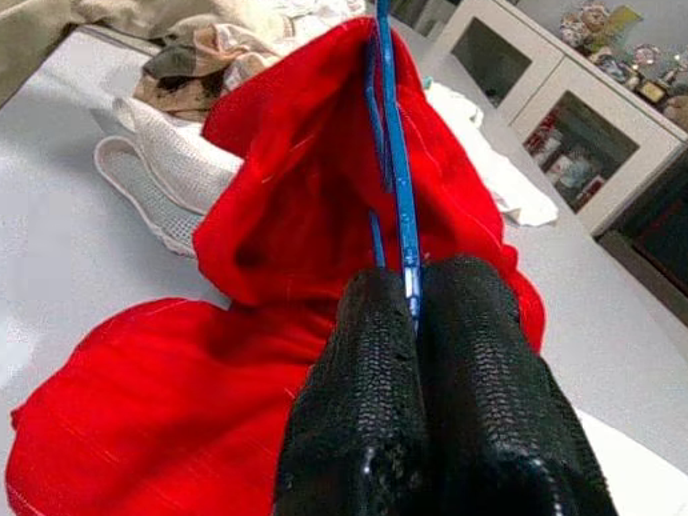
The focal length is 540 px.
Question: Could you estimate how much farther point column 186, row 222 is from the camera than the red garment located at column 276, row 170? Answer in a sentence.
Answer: The front-to-back separation from the red garment located at column 276, row 170 back to point column 186, row 222 is 5 inches.

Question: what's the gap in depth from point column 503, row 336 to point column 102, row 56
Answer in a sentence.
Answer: Point column 102, row 56 is farther from the camera than point column 503, row 336 by 14 inches.

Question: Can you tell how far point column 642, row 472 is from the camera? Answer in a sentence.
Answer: Looking through the camera, point column 642, row 472 is about 15 inches away.

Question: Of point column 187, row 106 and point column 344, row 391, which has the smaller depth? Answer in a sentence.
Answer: Of point column 187, row 106 and point column 344, row 391, the shallower in depth is point column 344, row 391.

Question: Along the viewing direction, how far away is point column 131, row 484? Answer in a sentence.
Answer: The camera sees point column 131, row 484 at a depth of 7 inches.

